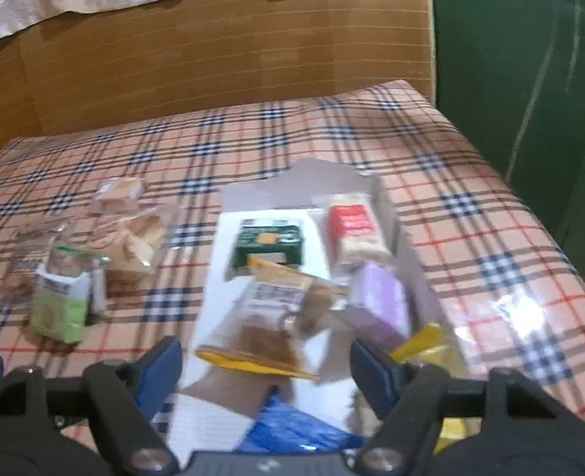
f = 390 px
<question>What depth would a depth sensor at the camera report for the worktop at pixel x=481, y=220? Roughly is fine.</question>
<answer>~37 cm</answer>
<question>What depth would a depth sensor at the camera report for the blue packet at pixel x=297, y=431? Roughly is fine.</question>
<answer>~20 cm</answer>
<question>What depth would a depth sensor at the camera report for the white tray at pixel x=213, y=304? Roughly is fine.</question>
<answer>~32 cm</answer>
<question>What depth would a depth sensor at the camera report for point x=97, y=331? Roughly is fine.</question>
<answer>~30 cm</answer>
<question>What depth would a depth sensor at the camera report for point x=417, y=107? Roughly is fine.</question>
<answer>~61 cm</answer>
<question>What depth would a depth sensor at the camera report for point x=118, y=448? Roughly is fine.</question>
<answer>~5 cm</answer>
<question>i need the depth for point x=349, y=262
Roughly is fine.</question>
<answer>~32 cm</answer>
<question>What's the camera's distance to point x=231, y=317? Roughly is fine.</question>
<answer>~25 cm</answer>
